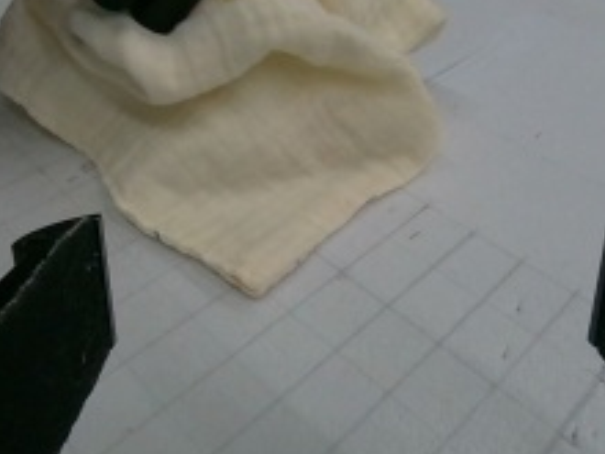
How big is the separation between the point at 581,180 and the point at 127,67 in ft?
0.573

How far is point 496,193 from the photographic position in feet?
0.747

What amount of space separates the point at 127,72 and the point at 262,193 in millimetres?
64

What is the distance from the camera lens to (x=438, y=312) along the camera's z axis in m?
0.186

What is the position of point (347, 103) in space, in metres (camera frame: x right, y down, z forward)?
(0.016, -0.045, 0.219)

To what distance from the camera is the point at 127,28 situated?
19.5cm

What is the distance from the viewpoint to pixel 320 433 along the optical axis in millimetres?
156

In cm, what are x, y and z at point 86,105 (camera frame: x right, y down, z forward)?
(-8.4, -4.7, 23.0)

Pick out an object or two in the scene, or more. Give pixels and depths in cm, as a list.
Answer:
- cloth (257, 152): 21.7 cm

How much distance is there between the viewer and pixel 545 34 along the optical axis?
326 mm

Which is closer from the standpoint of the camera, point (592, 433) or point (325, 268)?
point (592, 433)

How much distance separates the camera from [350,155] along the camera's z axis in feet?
0.747

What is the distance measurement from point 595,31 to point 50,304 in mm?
337

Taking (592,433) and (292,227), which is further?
(292,227)

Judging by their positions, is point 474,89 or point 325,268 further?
point 474,89

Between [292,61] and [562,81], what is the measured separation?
0.150 metres

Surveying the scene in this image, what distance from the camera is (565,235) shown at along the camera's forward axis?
0.697ft

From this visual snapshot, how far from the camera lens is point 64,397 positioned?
0.083 meters
